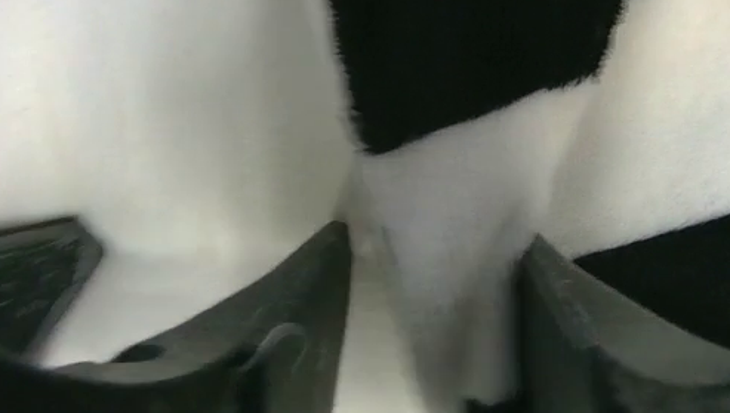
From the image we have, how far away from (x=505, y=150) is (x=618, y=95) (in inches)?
1.03

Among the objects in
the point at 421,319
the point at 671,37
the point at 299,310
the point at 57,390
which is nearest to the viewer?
the point at 57,390

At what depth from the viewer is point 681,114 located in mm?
126

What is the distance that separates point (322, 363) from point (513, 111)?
63mm

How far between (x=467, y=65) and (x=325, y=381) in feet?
0.222

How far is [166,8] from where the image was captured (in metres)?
0.142

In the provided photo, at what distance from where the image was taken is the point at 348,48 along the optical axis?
0.135 m

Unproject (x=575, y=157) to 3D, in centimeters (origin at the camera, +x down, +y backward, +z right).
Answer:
(-1.1, -13.4, 4.5)

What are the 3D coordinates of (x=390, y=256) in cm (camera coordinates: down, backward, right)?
(1.1, -14.5, 0.6)

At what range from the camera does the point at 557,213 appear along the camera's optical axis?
13.7cm

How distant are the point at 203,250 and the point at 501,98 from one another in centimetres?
8.4

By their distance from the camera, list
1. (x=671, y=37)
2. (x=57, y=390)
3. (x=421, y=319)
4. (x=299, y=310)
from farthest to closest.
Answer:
1. (x=421, y=319)
2. (x=671, y=37)
3. (x=299, y=310)
4. (x=57, y=390)

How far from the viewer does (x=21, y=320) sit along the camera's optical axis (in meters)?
0.168

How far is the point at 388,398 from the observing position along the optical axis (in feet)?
0.514

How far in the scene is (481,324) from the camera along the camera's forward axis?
0.143 metres

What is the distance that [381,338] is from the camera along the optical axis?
15.4 centimetres

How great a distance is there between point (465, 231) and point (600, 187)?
3.1cm

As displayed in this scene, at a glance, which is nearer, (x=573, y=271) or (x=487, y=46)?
(x=573, y=271)

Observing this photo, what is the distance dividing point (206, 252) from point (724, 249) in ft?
0.399

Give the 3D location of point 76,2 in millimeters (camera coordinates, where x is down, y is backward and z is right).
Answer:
(-46, -146, -64)

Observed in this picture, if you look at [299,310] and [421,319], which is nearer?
[299,310]

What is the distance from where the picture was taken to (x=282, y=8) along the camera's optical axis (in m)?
0.136
